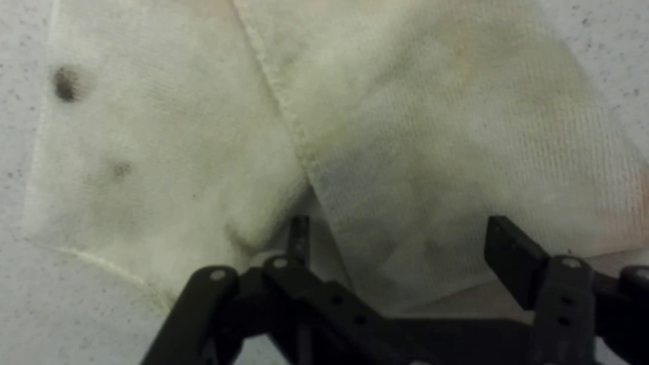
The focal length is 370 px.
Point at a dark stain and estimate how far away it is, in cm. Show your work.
Pixel: (66, 77)
Edges: (65, 66), (65, 102)
Size in pixels = 102 − 66 = 36 px
Real size ≈ 1.5 cm
Depth = focal length × real size / size in pixels = 370 × 1.5 / 36 = 15.4 cm
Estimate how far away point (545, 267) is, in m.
0.118
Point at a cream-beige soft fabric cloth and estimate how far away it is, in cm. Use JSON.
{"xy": [404, 114], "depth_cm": 15.3}
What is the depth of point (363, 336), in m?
0.081
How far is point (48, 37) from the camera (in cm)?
15.4
